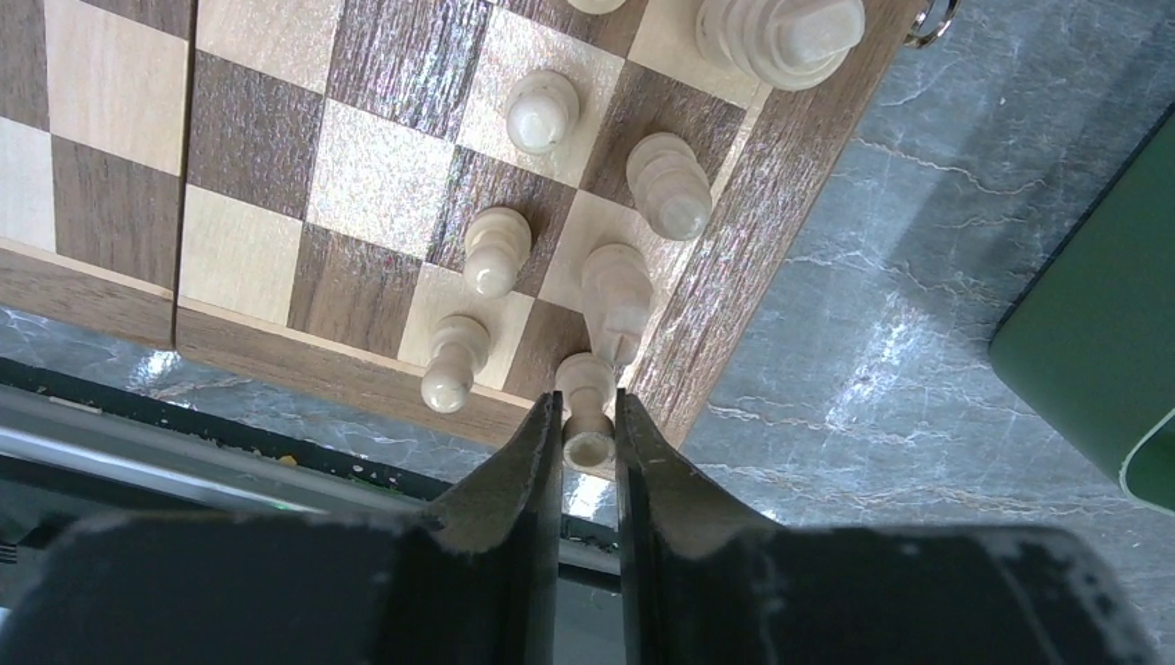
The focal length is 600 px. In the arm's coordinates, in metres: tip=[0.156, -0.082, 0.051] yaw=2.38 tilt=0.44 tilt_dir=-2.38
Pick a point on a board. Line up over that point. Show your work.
Board: pixel (92, 54)
Going straight down, the gripper lands at: (590, 408)
Offset right in the picture ~ -0.107 m
Offset up in the picture ~ 0.079 m
Picture right, in the arm's axes = (cos(yaw), sin(yaw)) = (cos(2.38), sin(2.38)) = (-0.724, 0.690)
Picture up, in the arm's axes = (-sin(yaw), cos(yaw)) = (-0.690, -0.724)
Move = offset right * picture right + offset up * picture up = -0.107 * (-0.724, 0.690) + 0.079 * (-0.690, -0.724) = (0.023, -0.131) m
New position = tip + move = (0.156, -0.082) + (0.023, -0.131) = (0.179, -0.213) m
Length of the move = sqrt(0.023**2 + (-0.131)**2) = 0.133 m
Lined up to begin with (within 0.02 m)? 0.133 >= 0.02, so no
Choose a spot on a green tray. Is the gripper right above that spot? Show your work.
Green tray: pixel (1082, 347)
Going straight down, the gripper lands at: (590, 408)
Offset right in the picture ~ 0.133 m
Offset up in the picture ~ 0.010 m
Picture right, in the arm's axes = (cos(yaw), sin(yaw)) = (cos(2.38), sin(2.38)) = (-0.724, 0.690)
Picture up, in the arm's axes = (-sin(yaw), cos(yaw)) = (-0.690, -0.724)
Move = offset right * picture right + offset up * picture up = 0.133 * (-0.724, 0.690) + 0.010 * (-0.690, -0.724) = (-0.103, 0.085) m
New position = tip + move = (0.156, -0.082) + (-0.103, 0.085) = (0.053, 0.003) m
Length of the move = sqrt((-0.103)**2 + 0.085**2) = 0.134 m
Lined up (within 0.02 m)? 0.134 >= 0.02, so no
